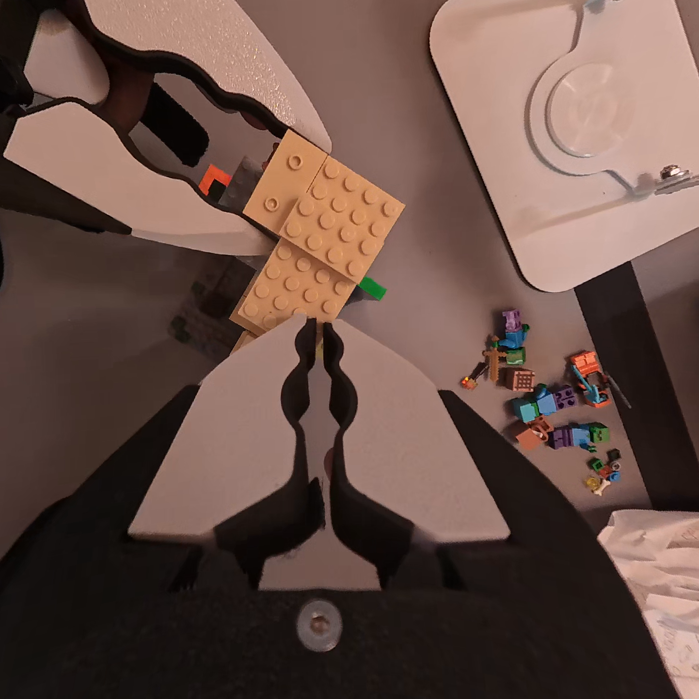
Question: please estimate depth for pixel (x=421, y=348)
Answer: Looks like 32.0cm.

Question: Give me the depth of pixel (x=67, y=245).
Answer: It's 28.5cm away.

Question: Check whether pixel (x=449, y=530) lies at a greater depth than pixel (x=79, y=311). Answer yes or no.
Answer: no

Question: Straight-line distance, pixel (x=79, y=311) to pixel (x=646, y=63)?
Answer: They're about 46.1cm apart.

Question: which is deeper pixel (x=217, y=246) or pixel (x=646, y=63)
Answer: Pixel (x=646, y=63) lies farther out.

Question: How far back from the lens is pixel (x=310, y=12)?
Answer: 27.9cm.

